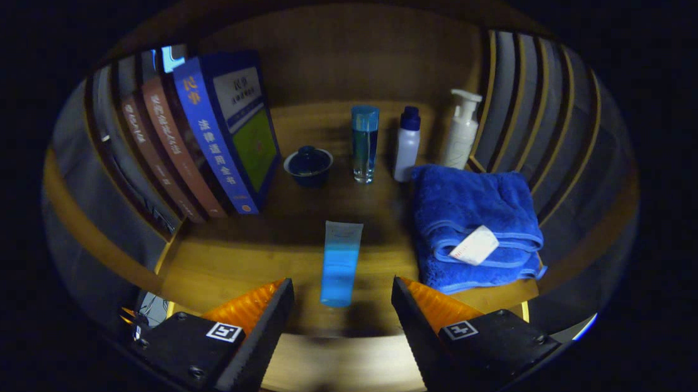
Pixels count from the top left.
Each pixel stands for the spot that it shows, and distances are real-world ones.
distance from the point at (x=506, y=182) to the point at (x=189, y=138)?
41.7 centimetres

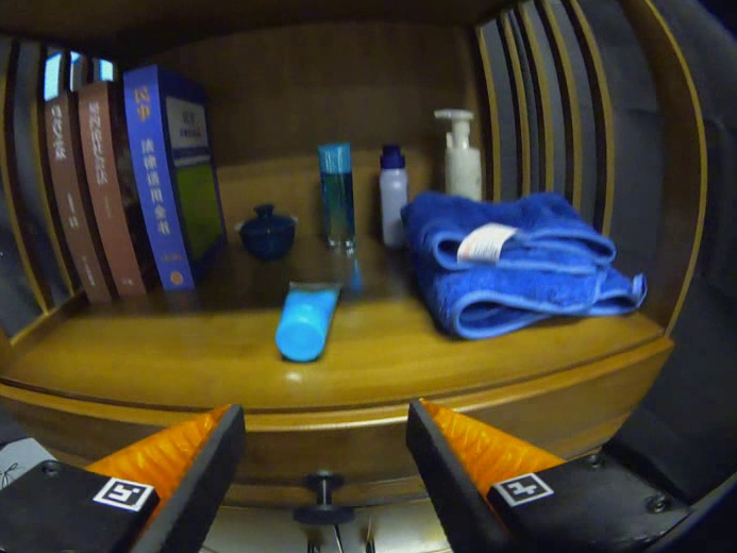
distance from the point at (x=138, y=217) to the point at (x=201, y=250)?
8.7 centimetres

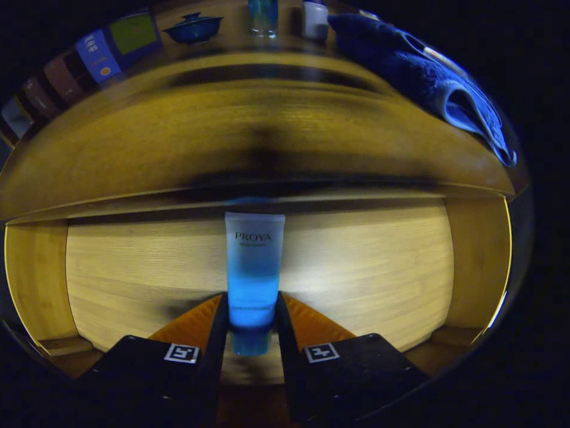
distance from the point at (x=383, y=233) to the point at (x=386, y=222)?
1.1 centimetres

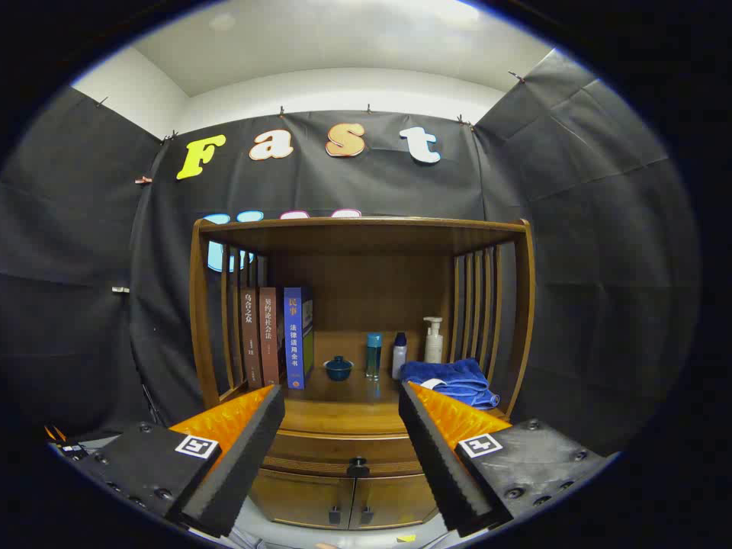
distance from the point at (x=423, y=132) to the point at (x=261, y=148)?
77.6 centimetres

